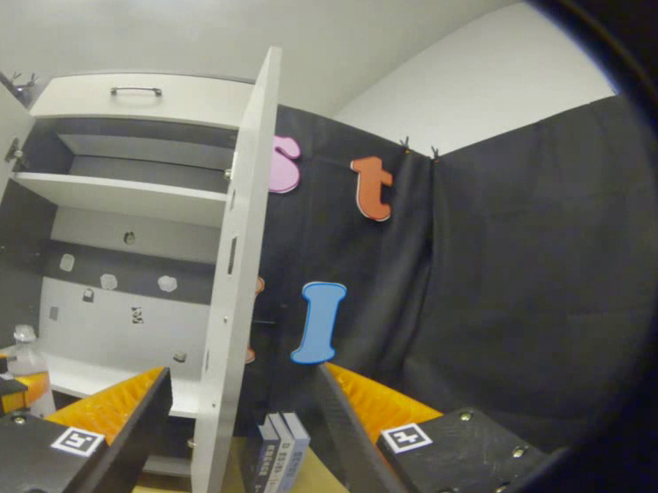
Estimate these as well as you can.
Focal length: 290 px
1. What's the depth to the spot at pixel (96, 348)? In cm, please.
50.6 cm
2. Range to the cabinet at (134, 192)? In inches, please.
16.0 in
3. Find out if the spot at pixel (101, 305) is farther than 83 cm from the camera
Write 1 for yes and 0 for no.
0
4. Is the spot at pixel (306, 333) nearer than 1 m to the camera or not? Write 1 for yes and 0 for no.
1
